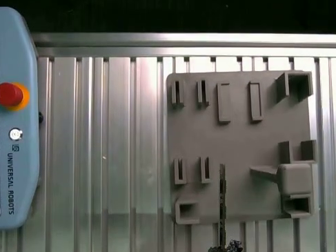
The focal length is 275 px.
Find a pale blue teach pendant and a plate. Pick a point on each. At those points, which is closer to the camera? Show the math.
Pale blue teach pendant: pixel (7, 148), depth ~ 35.1 cm
Plate: pixel (241, 141), depth ~ 39.4 cm
Comparison: 35.1 < 39.4
Closer to the camera: pale blue teach pendant
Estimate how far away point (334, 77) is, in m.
0.41
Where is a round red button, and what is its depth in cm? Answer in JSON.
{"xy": [8, 94], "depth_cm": 33.4}
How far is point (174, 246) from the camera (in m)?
0.39
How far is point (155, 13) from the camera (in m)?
1.18
